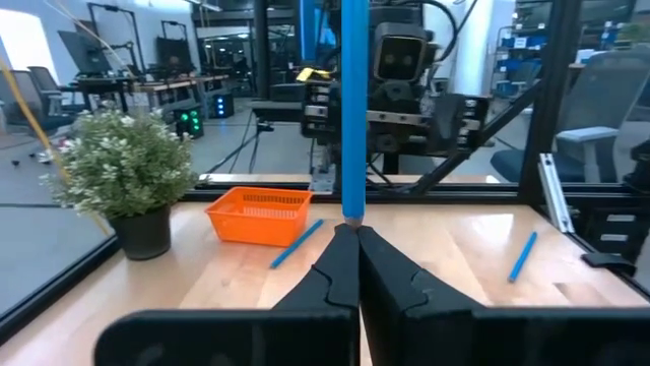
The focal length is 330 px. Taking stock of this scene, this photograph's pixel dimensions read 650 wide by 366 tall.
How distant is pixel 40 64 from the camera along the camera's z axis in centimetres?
382.4

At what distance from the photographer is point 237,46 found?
4826mm

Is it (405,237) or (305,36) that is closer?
(405,237)

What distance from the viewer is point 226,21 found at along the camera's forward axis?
185.01 inches

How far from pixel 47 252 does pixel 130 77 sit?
232.9cm

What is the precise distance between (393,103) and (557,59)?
0.418m

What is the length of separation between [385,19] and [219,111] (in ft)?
16.873

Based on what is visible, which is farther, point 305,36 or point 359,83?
point 305,36

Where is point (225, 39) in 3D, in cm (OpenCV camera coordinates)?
(-147.9, -213.5, 476.3)

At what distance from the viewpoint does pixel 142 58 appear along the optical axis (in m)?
4.333

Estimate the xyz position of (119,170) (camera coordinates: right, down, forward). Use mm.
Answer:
(-261, -20, 410)

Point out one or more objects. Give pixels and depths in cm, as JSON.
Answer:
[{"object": "blue pencil", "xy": [354, 102], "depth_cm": 10.7}]

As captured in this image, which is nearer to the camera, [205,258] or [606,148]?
[205,258]

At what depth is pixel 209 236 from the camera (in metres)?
0.563

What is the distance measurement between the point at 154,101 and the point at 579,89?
4.370 m

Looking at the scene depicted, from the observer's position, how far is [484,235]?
54.4cm

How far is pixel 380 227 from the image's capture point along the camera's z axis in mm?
583

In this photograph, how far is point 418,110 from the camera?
332 mm
